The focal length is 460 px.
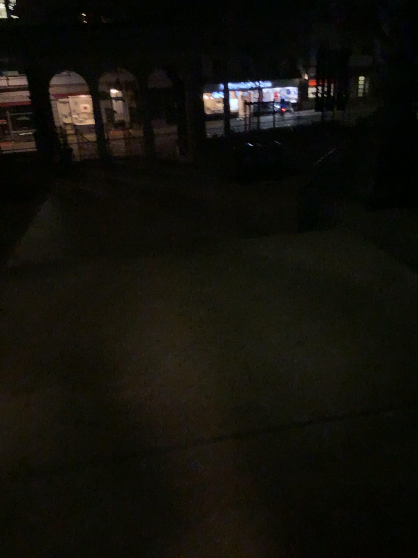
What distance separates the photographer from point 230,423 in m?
2.11

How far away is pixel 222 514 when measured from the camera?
168 centimetres

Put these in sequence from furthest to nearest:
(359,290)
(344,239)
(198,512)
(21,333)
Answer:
(344,239)
(359,290)
(21,333)
(198,512)

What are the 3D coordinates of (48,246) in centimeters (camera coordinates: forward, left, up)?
(445, 154, 26)

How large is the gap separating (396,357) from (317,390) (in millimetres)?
527

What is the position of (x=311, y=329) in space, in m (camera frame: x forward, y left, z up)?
(2.82, -0.63, -0.34)

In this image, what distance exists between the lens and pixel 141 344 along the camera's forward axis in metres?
2.77

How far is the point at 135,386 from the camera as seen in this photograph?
240 cm

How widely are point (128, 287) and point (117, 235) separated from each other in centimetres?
134

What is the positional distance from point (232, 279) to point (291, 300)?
0.55 m

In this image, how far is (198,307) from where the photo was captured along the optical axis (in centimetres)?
316

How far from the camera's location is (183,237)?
454cm

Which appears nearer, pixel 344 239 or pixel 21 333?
pixel 21 333

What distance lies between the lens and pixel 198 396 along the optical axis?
2.30 m

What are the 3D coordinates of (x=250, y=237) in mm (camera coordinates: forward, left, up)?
(4414, -403, 336)

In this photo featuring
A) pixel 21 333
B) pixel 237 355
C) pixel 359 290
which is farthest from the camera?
pixel 359 290

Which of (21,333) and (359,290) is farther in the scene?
(359,290)

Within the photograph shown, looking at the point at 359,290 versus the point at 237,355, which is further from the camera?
the point at 359,290

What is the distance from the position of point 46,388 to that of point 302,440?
4.37 ft

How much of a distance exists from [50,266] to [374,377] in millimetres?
2788

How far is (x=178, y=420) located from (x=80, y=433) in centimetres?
44

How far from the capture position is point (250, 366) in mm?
2514

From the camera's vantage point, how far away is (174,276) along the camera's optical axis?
143 inches
